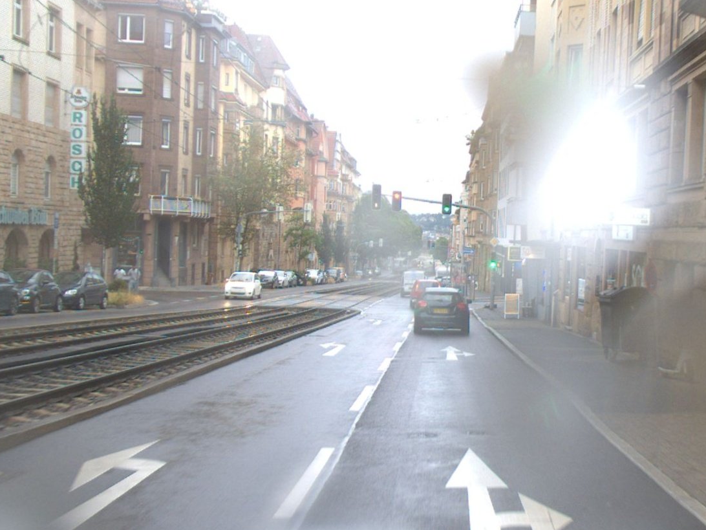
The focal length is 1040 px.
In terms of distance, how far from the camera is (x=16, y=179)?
157 ft

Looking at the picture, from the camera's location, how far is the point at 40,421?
10.6m

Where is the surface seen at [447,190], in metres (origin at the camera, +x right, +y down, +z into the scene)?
(5.00, -3.76, 55.50)

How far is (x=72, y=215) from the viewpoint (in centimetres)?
5389

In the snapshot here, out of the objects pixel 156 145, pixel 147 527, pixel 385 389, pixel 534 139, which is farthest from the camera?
pixel 156 145

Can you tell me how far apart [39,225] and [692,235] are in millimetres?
37421

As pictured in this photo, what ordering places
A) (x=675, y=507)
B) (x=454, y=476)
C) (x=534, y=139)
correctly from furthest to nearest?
(x=534, y=139), (x=454, y=476), (x=675, y=507)

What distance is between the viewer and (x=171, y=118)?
73.6 m

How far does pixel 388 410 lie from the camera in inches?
493

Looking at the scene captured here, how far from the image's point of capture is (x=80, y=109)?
173 feet

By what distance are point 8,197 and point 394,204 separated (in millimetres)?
19341

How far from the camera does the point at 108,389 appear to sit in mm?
14501

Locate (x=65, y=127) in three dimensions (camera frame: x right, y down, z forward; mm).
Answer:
(-13813, -6340, 52581)

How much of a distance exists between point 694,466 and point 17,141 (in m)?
42.7

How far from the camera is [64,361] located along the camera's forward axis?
1775cm

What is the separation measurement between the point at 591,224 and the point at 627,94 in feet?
21.9

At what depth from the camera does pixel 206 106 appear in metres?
78.6

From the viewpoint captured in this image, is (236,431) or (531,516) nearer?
(531,516)

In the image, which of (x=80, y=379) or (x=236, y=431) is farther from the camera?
(x=80, y=379)

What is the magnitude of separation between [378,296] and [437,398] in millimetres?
53578

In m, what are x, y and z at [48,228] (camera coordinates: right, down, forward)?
(-14.35, -1.63, 51.51)

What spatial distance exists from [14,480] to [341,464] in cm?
251

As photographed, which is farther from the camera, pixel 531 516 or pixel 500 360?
pixel 500 360
